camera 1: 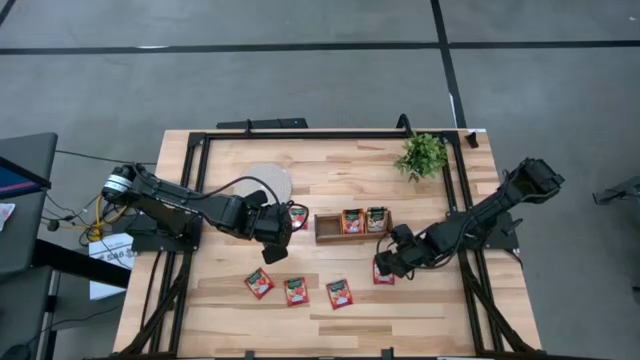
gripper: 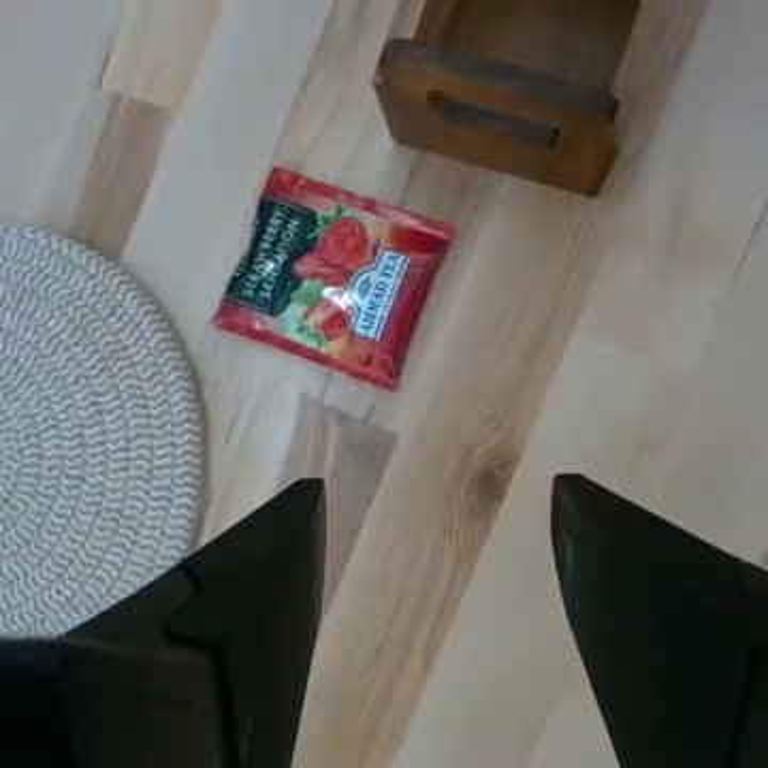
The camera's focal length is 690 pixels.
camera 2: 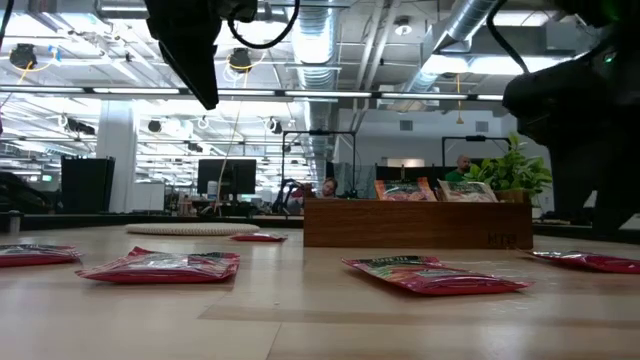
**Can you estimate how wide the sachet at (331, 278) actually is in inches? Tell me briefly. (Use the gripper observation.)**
The sachet at (331, 278): about 2.7 inches.

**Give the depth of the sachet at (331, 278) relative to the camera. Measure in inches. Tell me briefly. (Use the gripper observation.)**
The camera is 10.1 inches from the sachet at (331, 278).

